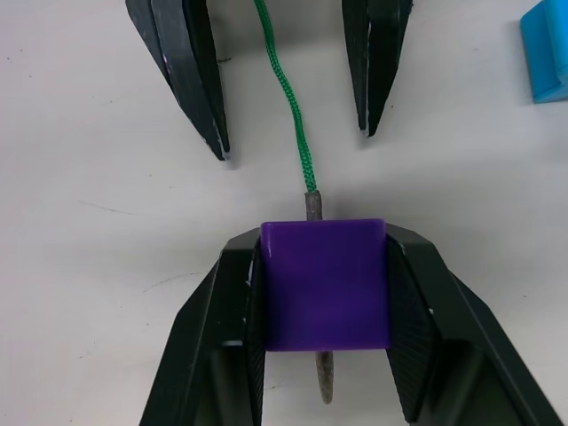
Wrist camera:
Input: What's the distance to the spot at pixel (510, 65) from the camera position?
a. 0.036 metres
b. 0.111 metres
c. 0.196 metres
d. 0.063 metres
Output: b.
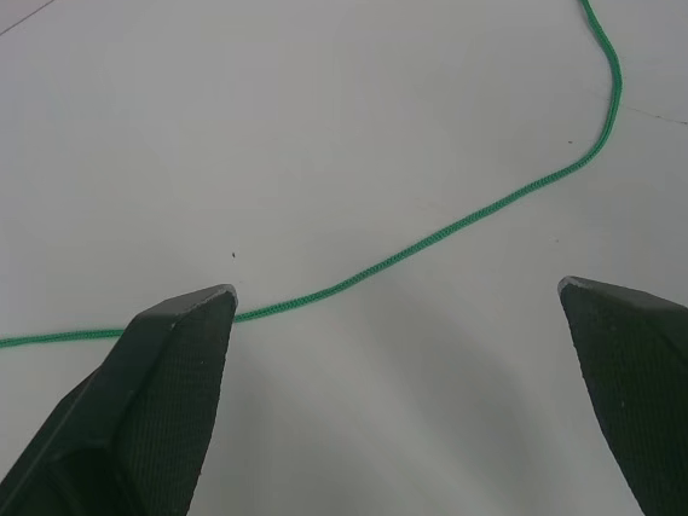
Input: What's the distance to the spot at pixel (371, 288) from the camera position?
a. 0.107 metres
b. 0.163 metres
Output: b.
